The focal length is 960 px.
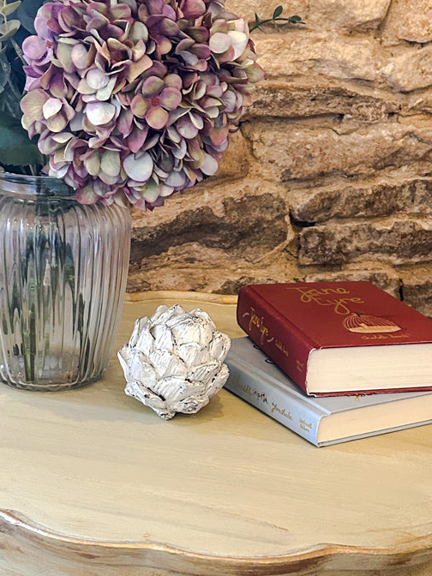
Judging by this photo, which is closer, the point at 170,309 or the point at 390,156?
the point at 170,309

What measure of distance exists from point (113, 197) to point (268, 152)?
2.26 feet

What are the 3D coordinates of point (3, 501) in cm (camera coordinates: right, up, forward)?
(-22, -22, 95)

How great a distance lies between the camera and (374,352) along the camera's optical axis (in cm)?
116

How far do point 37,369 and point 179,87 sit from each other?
412 millimetres

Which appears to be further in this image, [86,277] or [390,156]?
[390,156]

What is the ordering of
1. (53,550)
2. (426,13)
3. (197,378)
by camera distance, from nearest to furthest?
(53,550), (197,378), (426,13)

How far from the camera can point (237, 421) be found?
118 centimetres

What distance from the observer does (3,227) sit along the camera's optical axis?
1.15m

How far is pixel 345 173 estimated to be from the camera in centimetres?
178

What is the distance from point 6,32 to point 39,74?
0.10m

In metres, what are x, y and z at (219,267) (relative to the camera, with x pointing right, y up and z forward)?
(0.01, 0.03, 1.75)

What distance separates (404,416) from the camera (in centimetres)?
119

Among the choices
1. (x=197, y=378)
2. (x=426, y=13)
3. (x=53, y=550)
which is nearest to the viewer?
(x=53, y=550)

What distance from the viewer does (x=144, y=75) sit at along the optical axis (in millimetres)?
999

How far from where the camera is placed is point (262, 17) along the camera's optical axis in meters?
1.64

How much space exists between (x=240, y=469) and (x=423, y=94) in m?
0.99

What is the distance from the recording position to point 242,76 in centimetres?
108

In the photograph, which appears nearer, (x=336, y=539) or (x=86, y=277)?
(x=336, y=539)

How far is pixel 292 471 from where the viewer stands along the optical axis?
41.8 inches

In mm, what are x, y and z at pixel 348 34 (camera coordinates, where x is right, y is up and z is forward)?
(226, 430, 1720)

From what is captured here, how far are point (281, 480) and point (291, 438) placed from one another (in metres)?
0.11

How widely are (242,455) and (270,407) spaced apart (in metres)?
0.12
